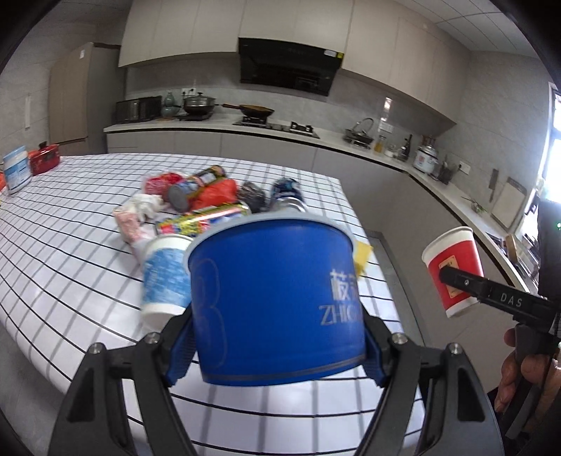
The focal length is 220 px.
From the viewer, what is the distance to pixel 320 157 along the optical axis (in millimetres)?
1579

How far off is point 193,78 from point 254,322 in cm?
241.8

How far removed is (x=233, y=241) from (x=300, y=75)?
81.67 inches

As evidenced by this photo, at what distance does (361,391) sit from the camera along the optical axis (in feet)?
0.52

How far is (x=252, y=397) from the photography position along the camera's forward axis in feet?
0.48

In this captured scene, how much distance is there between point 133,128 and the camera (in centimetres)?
145.8

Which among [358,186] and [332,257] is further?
[358,186]

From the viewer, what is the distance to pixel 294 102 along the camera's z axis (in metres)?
1.77

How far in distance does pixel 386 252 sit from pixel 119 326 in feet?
6.73

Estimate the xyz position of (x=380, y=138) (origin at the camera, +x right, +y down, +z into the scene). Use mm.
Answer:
(1018, -968, 1706)

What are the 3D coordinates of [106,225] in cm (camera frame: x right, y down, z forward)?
(-28.6, -2.5, 28.5)

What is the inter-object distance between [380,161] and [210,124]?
1419mm

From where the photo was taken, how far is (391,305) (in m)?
0.25

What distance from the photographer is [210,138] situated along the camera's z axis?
1530 mm

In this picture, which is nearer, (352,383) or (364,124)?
(352,383)

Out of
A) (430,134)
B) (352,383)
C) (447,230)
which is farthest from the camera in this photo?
(430,134)

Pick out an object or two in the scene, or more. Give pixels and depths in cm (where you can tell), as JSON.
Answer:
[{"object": "wide blue paper bowl", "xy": [277, 298], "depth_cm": 6.5}, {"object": "yellow sponge", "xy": [361, 256], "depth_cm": 29.6}, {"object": "red pot", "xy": [44, 160]}, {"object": "red cup", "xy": [468, 256]}, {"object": "printed can", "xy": [203, 219], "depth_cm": 25.9}, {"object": "white tub", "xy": [16, 168]}]

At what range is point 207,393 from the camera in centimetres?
14.0
